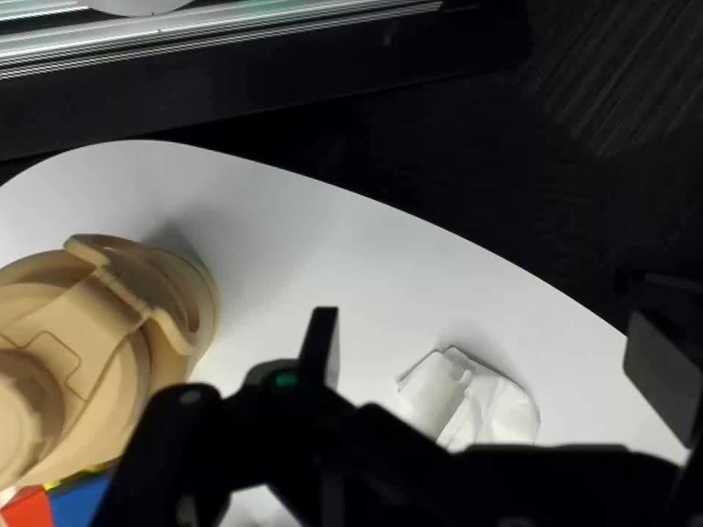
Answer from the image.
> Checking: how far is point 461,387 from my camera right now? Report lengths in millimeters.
About 434 millimeters
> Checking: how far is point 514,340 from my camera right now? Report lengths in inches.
About 18.5 inches
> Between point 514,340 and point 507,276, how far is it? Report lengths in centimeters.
About 5.8 centimeters
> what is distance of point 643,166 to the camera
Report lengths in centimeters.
About 133.5 centimeters
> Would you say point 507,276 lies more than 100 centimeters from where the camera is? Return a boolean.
False
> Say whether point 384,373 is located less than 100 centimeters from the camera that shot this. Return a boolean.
True
